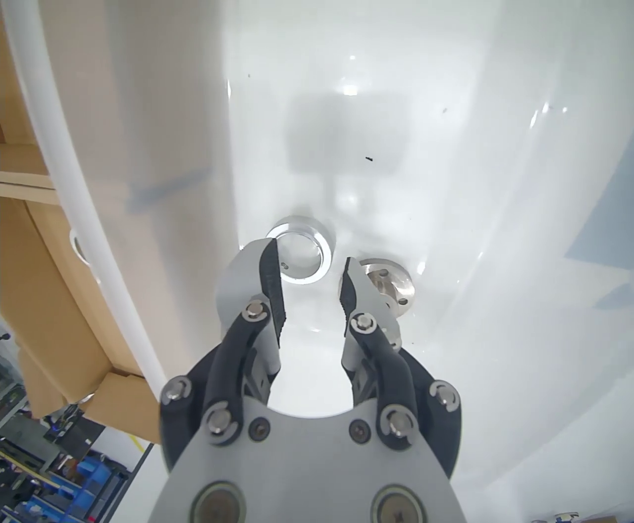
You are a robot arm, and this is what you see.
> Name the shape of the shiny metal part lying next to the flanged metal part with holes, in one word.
Ring
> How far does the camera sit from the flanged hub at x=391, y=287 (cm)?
16.5 cm
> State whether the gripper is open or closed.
It is open
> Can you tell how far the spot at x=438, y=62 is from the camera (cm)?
11.0 cm
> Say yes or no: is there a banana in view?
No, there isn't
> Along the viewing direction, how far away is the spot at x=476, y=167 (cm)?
13.0 cm
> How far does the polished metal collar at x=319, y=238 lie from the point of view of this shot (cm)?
15.7 cm
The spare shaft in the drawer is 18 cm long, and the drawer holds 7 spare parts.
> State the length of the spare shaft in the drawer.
The spare shaft is 18 cm long.
